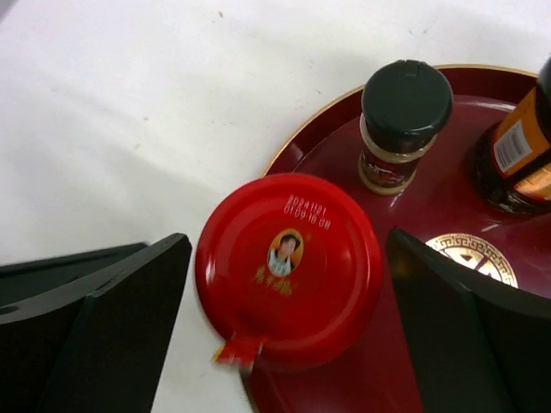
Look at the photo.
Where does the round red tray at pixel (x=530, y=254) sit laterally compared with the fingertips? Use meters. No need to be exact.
The left/right displacement of the round red tray at pixel (x=530, y=254) relative to the tool tip is 0.16 meters right.
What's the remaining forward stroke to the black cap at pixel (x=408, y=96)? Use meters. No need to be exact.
Projected onto the approach axis, the distance from the fingertips to the black cap at pixel (x=408, y=96) comes to 0.06 meters.
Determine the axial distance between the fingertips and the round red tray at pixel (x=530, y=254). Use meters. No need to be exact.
Measured along the approach axis, the fingertips are short of the round red tray at pixel (x=530, y=254) by 0.04 meters.
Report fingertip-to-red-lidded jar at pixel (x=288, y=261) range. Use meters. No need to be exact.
The distance from the fingertips to the red-lidded jar at pixel (x=288, y=261) is 0.03 meters.
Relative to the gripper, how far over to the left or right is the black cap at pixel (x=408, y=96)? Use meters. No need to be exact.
To line the gripper up with the black cap at pixel (x=408, y=96), it needs to move 0.05 meters right.
